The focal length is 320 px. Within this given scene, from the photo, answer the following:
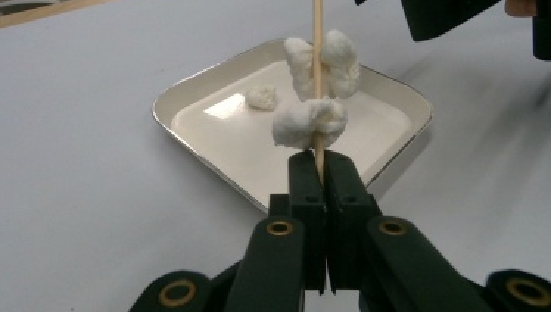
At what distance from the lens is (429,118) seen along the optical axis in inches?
8.13

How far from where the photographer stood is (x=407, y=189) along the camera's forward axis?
189 millimetres

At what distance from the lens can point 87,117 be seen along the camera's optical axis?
0.23 meters

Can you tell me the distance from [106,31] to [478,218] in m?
0.36

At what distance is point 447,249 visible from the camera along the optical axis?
161 mm

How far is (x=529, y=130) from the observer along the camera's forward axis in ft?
0.75

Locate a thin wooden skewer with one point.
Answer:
[316,27]

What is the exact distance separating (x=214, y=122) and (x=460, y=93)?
203mm

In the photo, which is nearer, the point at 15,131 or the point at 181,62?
the point at 15,131

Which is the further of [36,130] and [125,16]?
[125,16]

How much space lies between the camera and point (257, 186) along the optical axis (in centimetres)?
18.7

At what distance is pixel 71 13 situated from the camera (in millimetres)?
354

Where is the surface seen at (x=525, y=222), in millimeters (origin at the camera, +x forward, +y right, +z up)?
(173, 140, -37)

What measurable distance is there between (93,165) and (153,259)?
0.268 ft

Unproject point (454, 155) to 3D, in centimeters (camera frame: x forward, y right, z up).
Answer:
(21.0, 12.0, 0.0)

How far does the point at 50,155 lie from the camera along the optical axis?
0.20 m

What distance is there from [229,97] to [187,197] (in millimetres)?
95

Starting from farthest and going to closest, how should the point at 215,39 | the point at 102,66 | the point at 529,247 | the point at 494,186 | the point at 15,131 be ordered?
the point at 215,39 > the point at 102,66 > the point at 15,131 > the point at 494,186 > the point at 529,247
